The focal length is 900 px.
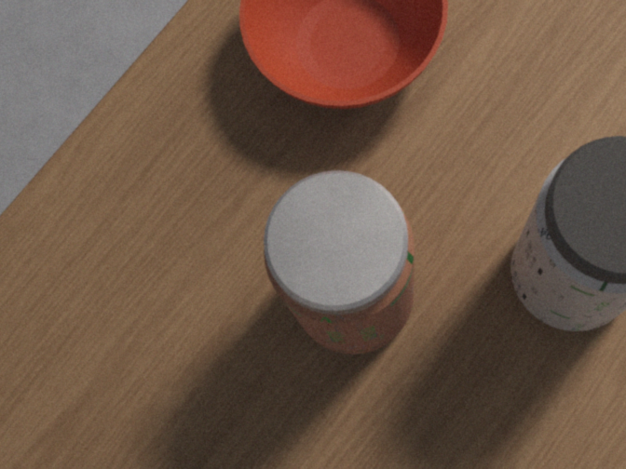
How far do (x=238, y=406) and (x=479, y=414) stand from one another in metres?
0.139

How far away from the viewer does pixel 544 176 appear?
543 mm

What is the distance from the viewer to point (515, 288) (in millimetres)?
519

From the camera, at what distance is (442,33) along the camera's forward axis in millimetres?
524

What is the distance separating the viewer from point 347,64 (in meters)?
0.571

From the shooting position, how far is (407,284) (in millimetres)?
429

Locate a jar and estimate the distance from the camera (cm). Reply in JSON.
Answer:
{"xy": [604, 232], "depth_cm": 39.2}

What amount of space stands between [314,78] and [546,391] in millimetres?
238

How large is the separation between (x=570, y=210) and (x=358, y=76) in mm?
213

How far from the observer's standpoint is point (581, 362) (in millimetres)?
513

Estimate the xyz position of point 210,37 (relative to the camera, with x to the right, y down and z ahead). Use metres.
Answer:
(-0.066, -0.128, 0.591)

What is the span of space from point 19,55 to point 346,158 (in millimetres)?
1095

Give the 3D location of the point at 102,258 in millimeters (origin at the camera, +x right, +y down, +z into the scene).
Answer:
(-129, 15, 560)

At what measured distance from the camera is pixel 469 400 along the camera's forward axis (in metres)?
0.514

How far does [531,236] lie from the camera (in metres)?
0.436
